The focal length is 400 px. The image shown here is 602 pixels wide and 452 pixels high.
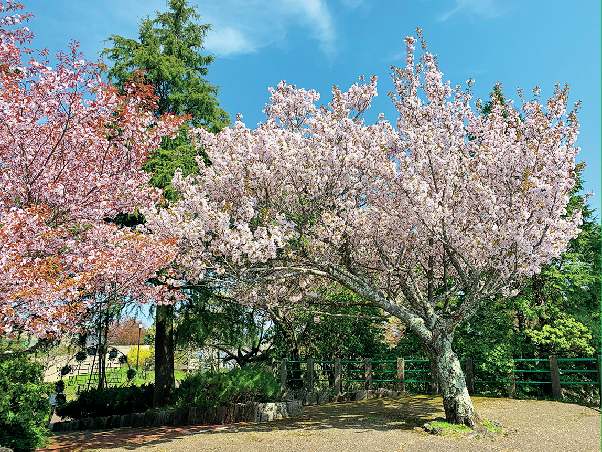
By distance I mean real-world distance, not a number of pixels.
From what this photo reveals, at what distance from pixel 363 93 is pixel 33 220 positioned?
7647 millimetres

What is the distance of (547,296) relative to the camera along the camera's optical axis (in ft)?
45.3

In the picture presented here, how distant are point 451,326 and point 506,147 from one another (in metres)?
3.73

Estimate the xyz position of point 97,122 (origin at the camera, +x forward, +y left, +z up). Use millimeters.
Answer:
(7805, 3990, 2039)

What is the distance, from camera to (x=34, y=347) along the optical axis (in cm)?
684

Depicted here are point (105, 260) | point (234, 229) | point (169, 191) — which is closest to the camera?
point (105, 260)

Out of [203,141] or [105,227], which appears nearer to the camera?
[105,227]

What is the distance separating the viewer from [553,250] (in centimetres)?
755

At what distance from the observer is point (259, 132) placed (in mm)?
8570

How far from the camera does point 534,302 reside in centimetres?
1391

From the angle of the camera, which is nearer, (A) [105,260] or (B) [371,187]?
(A) [105,260]

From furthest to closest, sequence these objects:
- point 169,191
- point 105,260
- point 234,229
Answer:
1. point 169,191
2. point 234,229
3. point 105,260

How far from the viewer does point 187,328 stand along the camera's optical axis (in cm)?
1205

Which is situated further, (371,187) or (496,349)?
(496,349)

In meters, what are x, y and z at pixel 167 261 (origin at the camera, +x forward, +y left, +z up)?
(8.13, 2.73, -0.73)

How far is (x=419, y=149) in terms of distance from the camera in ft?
26.1

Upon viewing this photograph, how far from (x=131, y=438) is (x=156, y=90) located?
1140cm

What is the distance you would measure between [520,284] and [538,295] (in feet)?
19.4

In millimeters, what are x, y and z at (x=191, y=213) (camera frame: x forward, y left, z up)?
(8523, 2345, 259)

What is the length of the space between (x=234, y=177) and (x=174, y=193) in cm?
398

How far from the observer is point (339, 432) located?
23.8ft

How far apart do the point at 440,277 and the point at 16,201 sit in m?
10.4

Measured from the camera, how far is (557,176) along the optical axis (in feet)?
23.8
